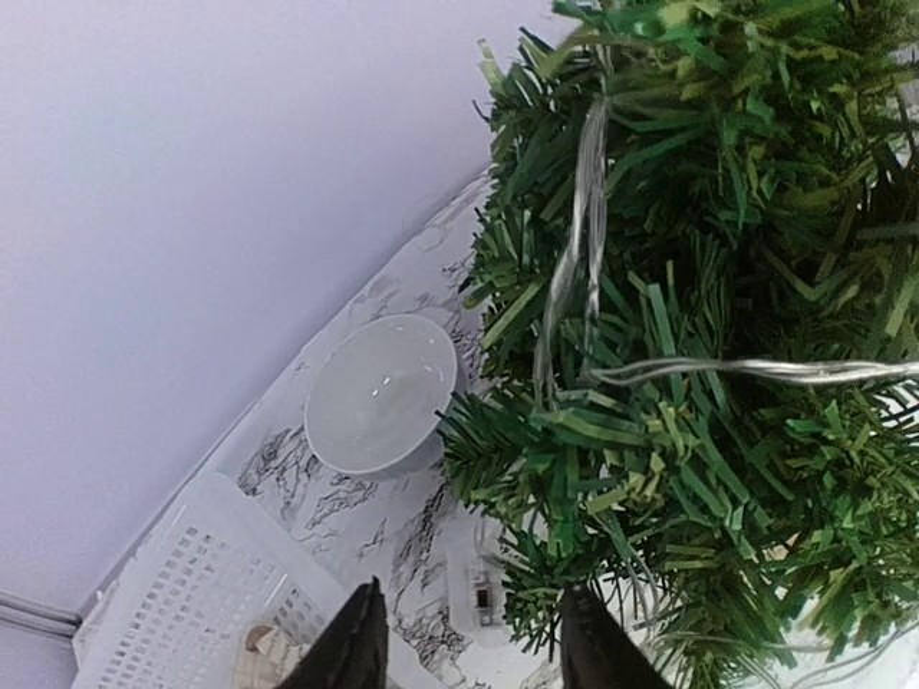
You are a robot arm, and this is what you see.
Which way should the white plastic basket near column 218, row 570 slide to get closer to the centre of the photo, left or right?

right

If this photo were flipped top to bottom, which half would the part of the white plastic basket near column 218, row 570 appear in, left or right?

left

